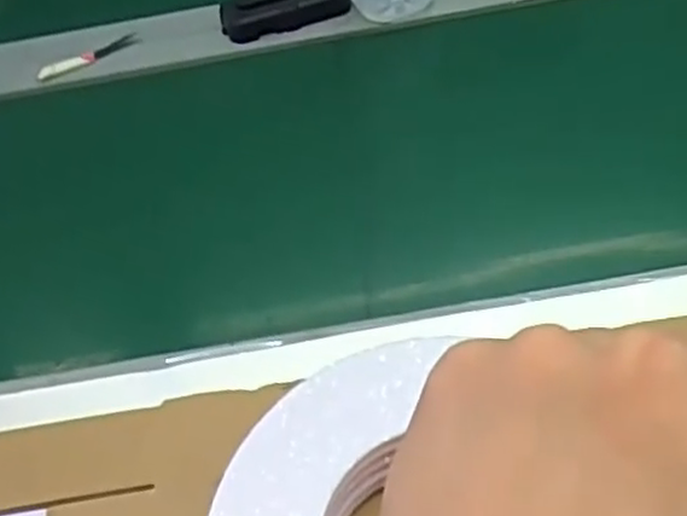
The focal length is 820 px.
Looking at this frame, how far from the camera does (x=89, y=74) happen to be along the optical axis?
65.6 centimetres

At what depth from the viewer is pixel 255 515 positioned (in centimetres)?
34.1

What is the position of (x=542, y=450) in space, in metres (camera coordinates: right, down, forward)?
(0.039, 0.038, 0.163)

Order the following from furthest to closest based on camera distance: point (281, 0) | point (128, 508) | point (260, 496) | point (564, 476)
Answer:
1. point (281, 0)
2. point (128, 508)
3. point (260, 496)
4. point (564, 476)

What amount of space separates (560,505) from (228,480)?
21.6 centimetres

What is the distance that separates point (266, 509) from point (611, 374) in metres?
0.22

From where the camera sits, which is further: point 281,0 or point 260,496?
point 281,0

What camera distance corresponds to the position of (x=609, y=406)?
160 millimetres

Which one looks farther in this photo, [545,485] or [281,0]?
[281,0]

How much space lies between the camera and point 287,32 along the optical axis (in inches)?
26.56

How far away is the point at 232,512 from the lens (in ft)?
1.12

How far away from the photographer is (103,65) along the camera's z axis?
66.6 centimetres

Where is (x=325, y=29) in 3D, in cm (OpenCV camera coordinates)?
(-1.5, -18.8, 67.1)

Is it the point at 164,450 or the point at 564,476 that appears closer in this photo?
the point at 564,476

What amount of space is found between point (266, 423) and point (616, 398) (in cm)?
22.6

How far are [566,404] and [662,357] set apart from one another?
21mm

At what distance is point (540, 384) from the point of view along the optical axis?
0.17m

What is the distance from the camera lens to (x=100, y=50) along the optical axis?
0.69m

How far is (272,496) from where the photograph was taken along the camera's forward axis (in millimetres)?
346

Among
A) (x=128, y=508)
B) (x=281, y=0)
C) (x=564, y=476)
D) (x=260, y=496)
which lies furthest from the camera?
(x=281, y=0)

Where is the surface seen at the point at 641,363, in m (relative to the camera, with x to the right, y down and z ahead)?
(0.058, 0.021, 0.161)

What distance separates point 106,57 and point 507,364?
581mm
